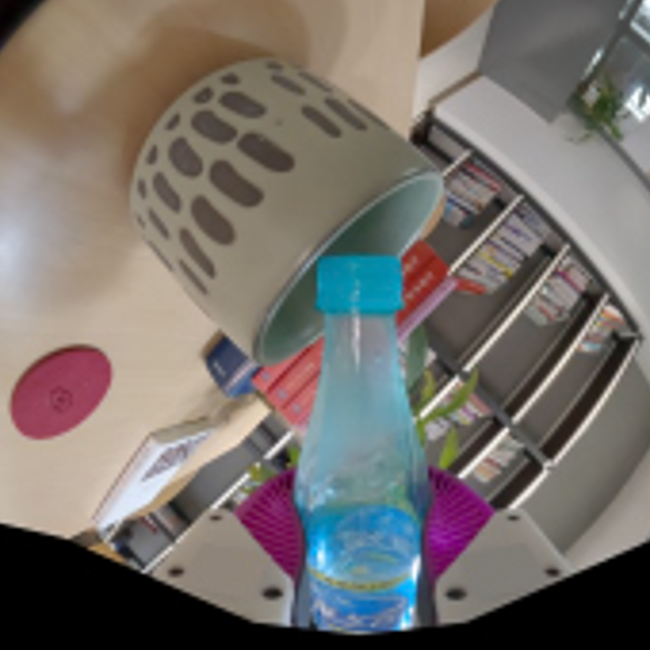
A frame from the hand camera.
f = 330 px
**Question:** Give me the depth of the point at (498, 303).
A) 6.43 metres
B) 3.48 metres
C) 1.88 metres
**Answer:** C

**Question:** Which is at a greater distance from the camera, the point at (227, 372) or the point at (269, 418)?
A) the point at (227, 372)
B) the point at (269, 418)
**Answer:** B

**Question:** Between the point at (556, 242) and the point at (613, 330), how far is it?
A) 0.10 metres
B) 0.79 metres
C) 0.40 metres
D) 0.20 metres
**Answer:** B

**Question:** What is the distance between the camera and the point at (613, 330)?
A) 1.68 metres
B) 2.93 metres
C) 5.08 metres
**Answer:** A

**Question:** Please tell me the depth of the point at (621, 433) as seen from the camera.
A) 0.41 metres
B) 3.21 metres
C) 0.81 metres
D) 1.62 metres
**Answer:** D

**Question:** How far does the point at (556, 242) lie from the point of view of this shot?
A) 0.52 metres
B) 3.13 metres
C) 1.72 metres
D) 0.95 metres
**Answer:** C

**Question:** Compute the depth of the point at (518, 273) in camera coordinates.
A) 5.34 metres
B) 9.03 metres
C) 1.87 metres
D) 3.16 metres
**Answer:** C

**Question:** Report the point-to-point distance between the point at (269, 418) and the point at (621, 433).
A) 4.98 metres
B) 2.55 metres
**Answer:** B

